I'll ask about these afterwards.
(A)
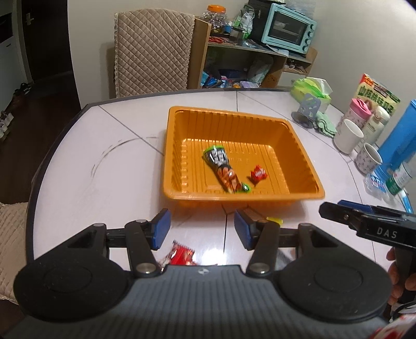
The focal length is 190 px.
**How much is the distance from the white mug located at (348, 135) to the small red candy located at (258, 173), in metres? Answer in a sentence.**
Going straight from the white mug located at (348, 135) to the small red candy located at (258, 173) covers 0.366 m.

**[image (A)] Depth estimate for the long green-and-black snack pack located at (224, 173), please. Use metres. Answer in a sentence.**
The picture puts the long green-and-black snack pack located at (224, 173) at a depth of 0.344 m.

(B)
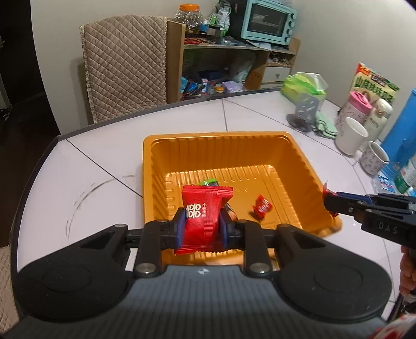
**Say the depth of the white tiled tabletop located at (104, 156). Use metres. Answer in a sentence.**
In this image, the depth of the white tiled tabletop located at (104, 156) is roughly 0.354 m.

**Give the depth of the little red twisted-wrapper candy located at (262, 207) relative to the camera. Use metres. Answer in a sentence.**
The picture puts the little red twisted-wrapper candy located at (262, 207) at a depth of 0.296 m.

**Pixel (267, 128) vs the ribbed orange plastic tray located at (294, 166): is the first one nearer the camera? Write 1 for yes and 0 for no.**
0

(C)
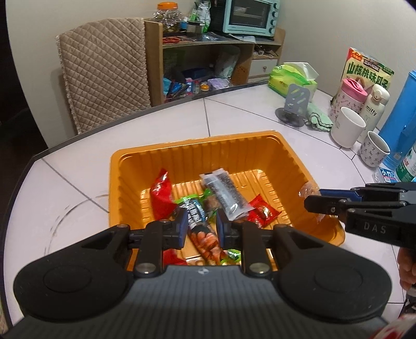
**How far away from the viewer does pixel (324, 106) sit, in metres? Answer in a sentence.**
The depth of pixel (324, 106) is 0.586 m.

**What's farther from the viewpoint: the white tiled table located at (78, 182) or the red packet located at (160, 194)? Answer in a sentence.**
Between the red packet located at (160, 194) and the white tiled table located at (78, 182), the one that lies farther from the camera is the white tiled table.

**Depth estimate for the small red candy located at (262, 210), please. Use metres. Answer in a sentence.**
From the look of it, the small red candy located at (262, 210) is 0.271 m from the camera.

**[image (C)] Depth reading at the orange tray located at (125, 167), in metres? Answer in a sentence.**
The z-distance from the camera to the orange tray located at (125, 167) is 0.260 m.

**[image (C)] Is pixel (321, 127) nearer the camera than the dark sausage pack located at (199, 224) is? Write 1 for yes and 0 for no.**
0

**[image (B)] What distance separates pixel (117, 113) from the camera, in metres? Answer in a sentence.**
The z-distance from the camera to pixel (117, 113) is 0.985 m.

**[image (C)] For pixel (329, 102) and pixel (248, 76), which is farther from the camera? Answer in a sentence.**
Of pixel (329, 102) and pixel (248, 76), the one with the larger depth is pixel (248, 76).

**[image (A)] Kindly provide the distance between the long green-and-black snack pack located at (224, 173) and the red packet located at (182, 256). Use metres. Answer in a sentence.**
The estimated distance from the red packet located at (182, 256) to the long green-and-black snack pack located at (224, 173) is 0.165 m.

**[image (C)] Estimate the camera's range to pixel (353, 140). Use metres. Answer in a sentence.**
Pixel (353, 140) is at a depth of 0.395 m.

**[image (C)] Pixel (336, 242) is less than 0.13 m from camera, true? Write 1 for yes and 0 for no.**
0

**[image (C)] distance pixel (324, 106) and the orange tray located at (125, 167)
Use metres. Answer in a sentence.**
The estimated distance from the orange tray located at (125, 167) to pixel (324, 106) is 0.680 m.

